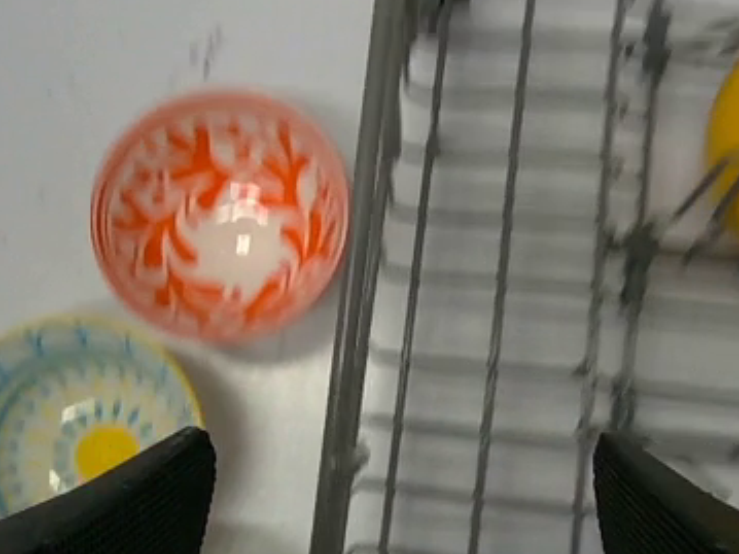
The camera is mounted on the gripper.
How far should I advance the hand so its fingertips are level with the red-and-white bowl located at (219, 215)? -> 22.3 centimetres
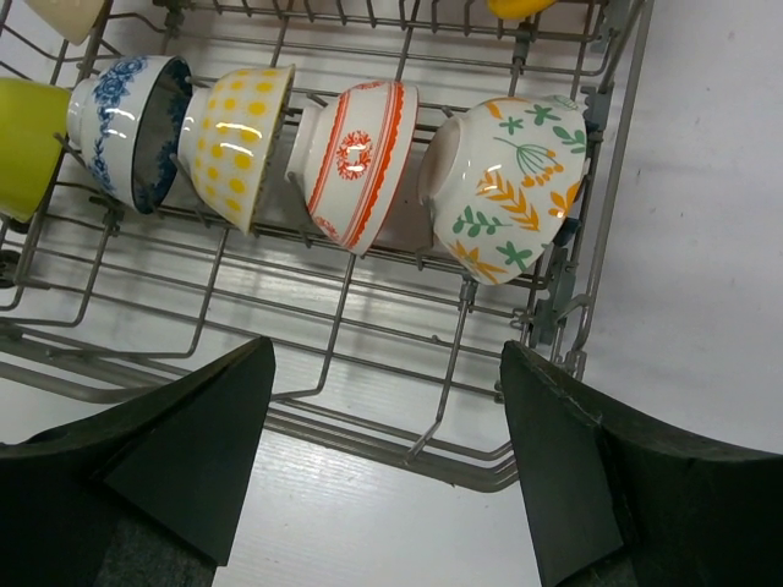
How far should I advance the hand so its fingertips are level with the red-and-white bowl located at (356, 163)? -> 14.5 centimetres
